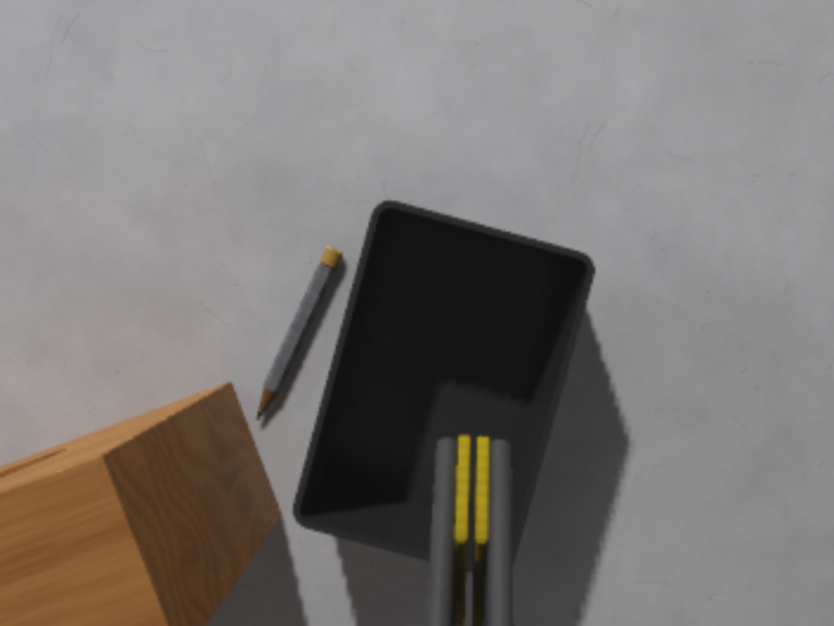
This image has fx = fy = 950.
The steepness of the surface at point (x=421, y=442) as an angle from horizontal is 0 degrees.
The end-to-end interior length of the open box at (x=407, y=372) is 13.1 cm.
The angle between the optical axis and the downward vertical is 4 degrees.
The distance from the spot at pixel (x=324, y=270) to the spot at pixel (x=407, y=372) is 6.2 cm.
